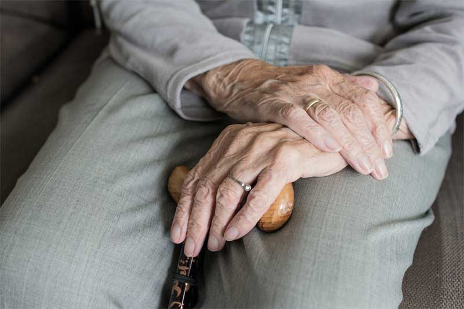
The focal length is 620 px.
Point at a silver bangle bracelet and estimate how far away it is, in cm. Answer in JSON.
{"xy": [391, 92], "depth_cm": 64.7}
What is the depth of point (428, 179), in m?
0.673
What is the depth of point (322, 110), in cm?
60.6
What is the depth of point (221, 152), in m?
0.626
